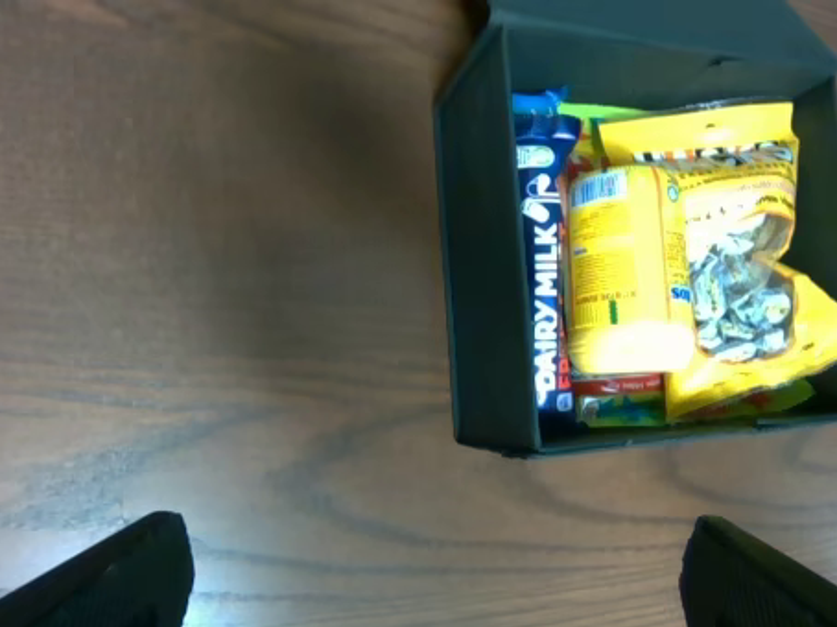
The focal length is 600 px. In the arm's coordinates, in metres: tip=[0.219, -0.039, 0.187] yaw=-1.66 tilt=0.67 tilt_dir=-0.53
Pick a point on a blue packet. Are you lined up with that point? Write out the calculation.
Blue packet: pixel (544, 130)
Spot straight below the gripper: (293, 457)
Error right in the picture ≈ 0.098 m
Error up in the picture ≈ 0.149 m
Picture right, in the arm's axes = (cos(yaw), sin(yaw)) = (cos(-1.66), sin(-1.66)) = (-0.089, -0.996)
Picture up, in the arm's axes = (-sin(yaw), cos(yaw)) = (0.996, -0.089)
Move = error right × picture right + error up × picture up = 0.098 × (-0.089, -0.996) + 0.149 × (0.996, -0.089) = (0.140, -0.111) m
Target = tip + move = (0.219, -0.039) + (0.140, -0.111) = (0.359, -0.150) m
Distance to move = √(0.140² + (-0.111)²) = 0.179 m
Lined up (within 0.02 m)? 0.179 ≥ 0.02, so no
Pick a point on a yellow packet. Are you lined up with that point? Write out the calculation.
Yellow packet: pixel (778, 332)
Spot straight below the gripper: (293, 457)
Error right in the picture ≈ 0.230 m
Error up in the picture ≈ 0.064 m
Picture right, in the arm's axes = (cos(yaw), sin(yaw)) = (cos(-1.66), sin(-1.66)) = (-0.089, -0.996)
Picture up, in the arm's axes = (-sin(yaw), cos(yaw)) = (0.996, -0.089)
Move = error right × picture right + error up × picture up = 0.230 × (-0.089, -0.996) + 0.064 × (0.996, -0.089) = (0.043, -0.235) m
Target = tip + move = (0.219, -0.039) + (0.043, -0.235) = (0.262, -0.274) m
Distance to move = √(0.043² + (-0.235)²) = 0.239 m
Lined up (within 0.02 m)? 0.239 ≥ 0.02, so no
